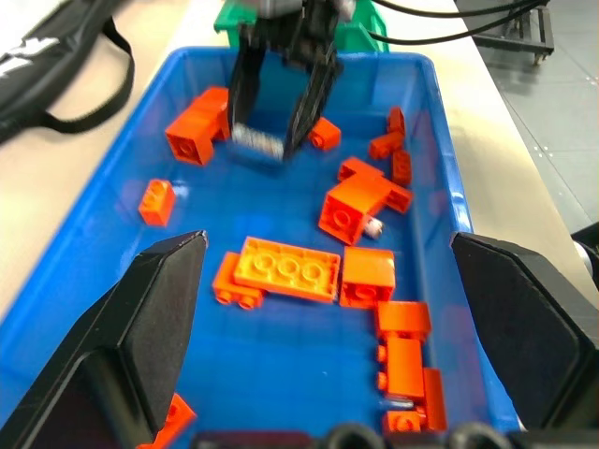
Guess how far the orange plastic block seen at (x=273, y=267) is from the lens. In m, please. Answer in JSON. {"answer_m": 0.221}
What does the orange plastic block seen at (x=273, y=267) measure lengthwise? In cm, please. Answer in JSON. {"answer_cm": 5.9}
